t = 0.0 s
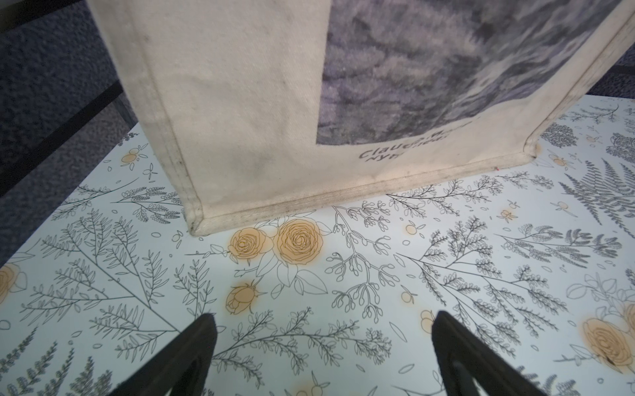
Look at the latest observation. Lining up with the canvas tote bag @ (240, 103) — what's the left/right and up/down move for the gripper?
Left 1.6 in, then up 3.0 in.
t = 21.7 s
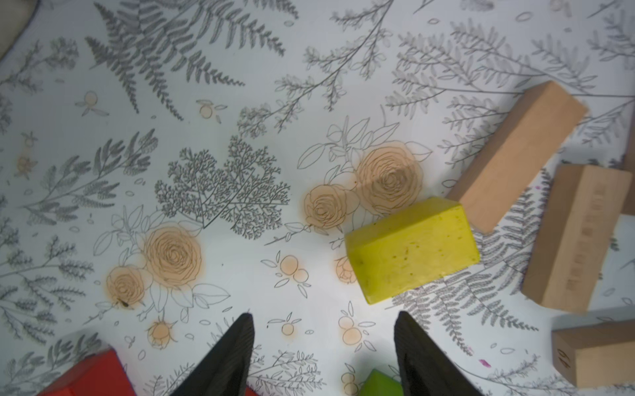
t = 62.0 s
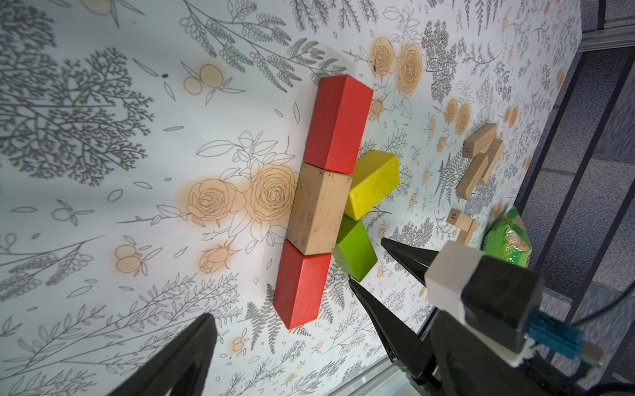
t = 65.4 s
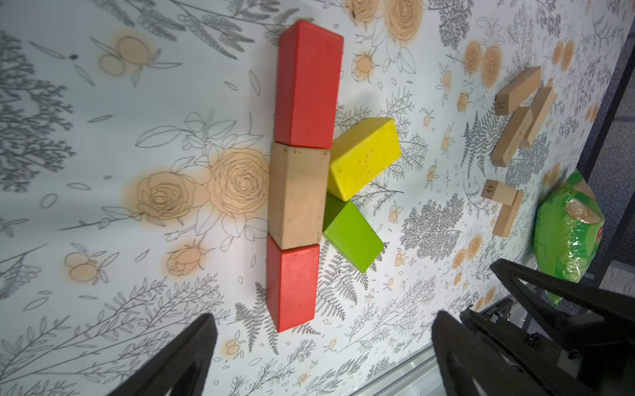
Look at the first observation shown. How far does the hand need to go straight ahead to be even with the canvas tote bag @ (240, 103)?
Approximately 2.4 in.
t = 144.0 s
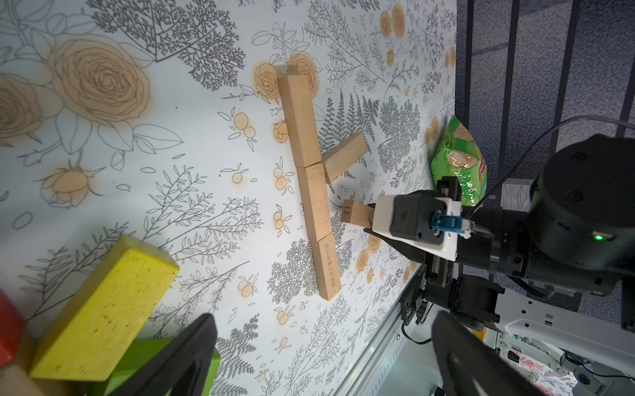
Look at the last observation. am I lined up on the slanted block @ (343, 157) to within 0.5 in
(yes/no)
No.
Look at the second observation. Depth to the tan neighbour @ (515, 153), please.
Approximately 4.6 in.
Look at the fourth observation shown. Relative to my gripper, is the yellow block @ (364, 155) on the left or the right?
Right.
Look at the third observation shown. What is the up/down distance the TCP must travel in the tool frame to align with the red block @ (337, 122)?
Up 2.4 in.
